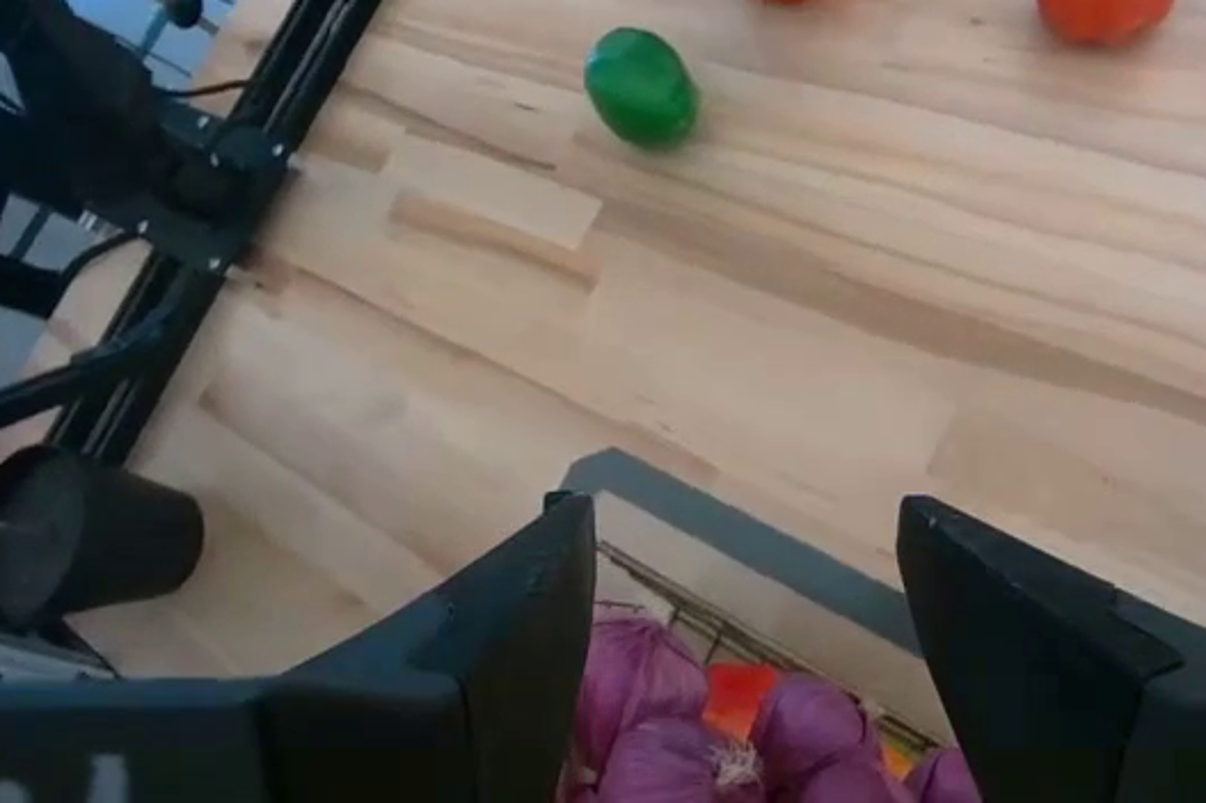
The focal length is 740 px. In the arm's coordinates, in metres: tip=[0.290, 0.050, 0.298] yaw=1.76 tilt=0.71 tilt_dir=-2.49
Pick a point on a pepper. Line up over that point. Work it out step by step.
Pepper: at (639, 83)
Spot straight below the gripper: (920, 577)
Gap right in the picture ≈ -0.140 m
Gap up in the picture ≈ 0.301 m
Picture right, in the arm's axes = (cos(yaw), sin(yaw)) = (cos(1.76), sin(1.76)) = (-0.188, 0.982)
Picture up, in the arm's axes = (-sin(yaw), cos(yaw)) = (-0.982, -0.188)
Move = gap right × picture right + gap up × picture up = -0.140 × (-0.188, 0.982) + 0.301 × (-0.982, -0.188) = (-0.269, -0.194) m
New position = tip + move = (0.290, 0.050) + (-0.269, -0.194) = (0.021, -0.144) m
Distance to move = √((-0.269)² + (-0.194)²) = 0.332 m
Already lined up (within 0.02 m)? 0.332 ≥ 0.02, so no
